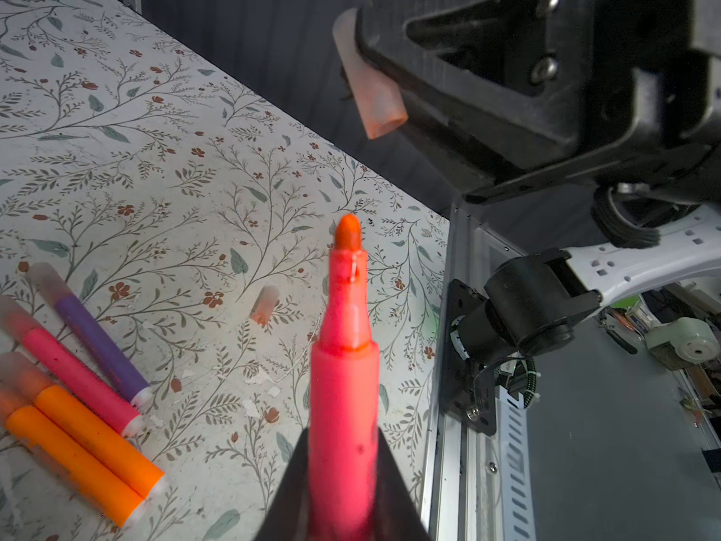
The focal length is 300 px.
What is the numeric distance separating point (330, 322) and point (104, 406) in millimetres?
226

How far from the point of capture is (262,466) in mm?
229

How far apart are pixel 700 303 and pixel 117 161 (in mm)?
1408

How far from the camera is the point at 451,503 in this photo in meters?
0.29

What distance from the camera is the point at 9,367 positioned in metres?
0.18

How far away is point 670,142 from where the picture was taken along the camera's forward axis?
0.317ft

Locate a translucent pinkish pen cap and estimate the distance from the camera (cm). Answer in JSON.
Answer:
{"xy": [369, 89], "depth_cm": 10.4}

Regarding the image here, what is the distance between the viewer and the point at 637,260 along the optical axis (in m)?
0.31

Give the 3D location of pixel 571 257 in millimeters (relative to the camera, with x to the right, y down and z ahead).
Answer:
(207, -12, 317)

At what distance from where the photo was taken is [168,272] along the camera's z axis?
0.907 ft

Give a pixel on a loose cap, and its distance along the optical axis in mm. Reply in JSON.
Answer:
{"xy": [265, 305], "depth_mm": 299}

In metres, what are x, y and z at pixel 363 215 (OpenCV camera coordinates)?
(0.003, -0.079, 0.469)

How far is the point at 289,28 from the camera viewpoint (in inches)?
20.17

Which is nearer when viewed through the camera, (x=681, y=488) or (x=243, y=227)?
(x=243, y=227)

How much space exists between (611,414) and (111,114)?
78.0 centimetres

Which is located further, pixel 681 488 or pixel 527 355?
pixel 681 488

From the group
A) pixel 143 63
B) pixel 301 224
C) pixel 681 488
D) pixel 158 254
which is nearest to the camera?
pixel 158 254

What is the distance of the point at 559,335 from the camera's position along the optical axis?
29.6cm

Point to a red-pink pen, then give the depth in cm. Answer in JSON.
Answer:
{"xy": [344, 375], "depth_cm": 5.9}

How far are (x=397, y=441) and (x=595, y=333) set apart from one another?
1.653 ft
